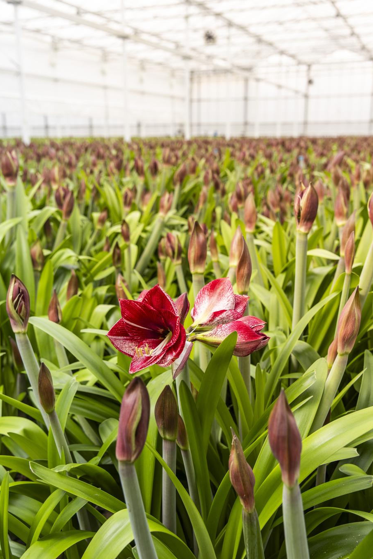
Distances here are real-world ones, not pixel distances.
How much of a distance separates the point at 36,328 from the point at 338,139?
1097 cm

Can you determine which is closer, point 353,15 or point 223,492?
point 223,492

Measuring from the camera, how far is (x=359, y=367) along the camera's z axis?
135 centimetres

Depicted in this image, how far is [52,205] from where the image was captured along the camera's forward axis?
305 cm

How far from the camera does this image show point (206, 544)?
2.38 feet

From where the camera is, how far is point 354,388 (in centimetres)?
124

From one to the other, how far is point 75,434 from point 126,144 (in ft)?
26.4

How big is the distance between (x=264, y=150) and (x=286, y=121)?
3521 cm

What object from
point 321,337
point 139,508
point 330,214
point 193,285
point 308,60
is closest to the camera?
point 139,508

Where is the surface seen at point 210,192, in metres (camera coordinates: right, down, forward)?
(0.15, -0.53, 2.91)

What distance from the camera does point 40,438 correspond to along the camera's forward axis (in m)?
1.09

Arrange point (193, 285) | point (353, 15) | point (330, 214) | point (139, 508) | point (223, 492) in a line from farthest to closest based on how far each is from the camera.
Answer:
point (353, 15), point (330, 214), point (193, 285), point (223, 492), point (139, 508)

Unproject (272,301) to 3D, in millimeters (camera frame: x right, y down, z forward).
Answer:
(271, 69, 1518)

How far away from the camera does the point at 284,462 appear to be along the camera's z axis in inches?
17.5

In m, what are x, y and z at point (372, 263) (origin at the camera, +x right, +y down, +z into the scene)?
(0.42, -0.04, 1.08)

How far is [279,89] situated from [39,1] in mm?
15402

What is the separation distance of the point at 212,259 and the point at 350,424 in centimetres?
79

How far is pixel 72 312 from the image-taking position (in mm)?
1504

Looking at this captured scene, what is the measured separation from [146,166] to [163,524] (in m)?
3.47

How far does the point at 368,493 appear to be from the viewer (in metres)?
0.99

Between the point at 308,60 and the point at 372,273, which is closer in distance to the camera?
the point at 372,273

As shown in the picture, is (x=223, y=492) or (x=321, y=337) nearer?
(x=223, y=492)

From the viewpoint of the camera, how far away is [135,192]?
322cm
